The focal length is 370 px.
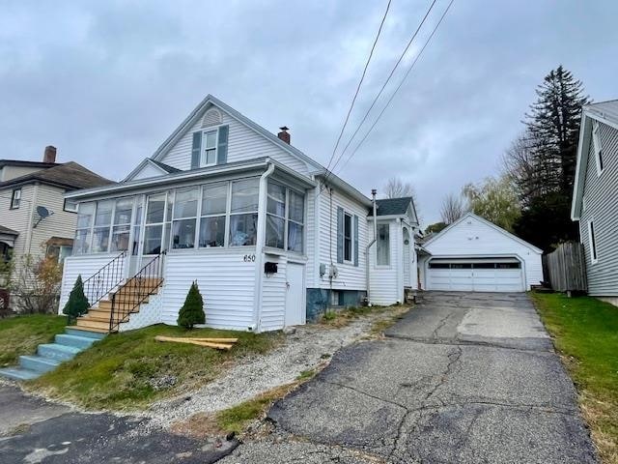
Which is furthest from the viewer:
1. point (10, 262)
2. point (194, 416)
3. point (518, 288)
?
point (518, 288)

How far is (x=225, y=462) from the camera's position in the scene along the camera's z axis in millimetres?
3721

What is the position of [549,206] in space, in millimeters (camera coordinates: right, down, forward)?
(17080, -1814, 26250)

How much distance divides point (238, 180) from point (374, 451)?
7.30 metres

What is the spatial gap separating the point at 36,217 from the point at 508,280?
28376 millimetres

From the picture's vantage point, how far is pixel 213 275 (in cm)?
932

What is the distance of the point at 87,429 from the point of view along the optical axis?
491cm

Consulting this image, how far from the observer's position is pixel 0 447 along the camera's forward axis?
4.56 metres

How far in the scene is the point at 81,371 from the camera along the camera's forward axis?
7.16 metres

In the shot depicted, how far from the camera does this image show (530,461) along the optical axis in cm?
340

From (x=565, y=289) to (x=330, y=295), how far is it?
468 inches

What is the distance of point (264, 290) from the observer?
8.93 meters

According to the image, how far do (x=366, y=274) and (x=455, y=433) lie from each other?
11177 millimetres

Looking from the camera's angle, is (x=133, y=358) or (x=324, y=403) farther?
(x=133, y=358)

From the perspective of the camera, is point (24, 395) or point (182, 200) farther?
point (182, 200)

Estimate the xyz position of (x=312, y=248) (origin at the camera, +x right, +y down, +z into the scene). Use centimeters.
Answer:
(10, 52, 1132)

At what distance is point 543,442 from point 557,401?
1.30m

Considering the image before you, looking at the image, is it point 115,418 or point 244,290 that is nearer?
point 115,418

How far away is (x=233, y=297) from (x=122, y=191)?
5755 mm

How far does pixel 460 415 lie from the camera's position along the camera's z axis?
14.7 feet

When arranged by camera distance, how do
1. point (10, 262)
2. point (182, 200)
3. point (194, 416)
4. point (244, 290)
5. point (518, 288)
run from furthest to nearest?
1. point (518, 288)
2. point (10, 262)
3. point (182, 200)
4. point (244, 290)
5. point (194, 416)

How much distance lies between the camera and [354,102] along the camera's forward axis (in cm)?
949

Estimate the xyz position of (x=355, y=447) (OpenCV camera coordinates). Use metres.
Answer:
(0.49, 2.23, 3.85)
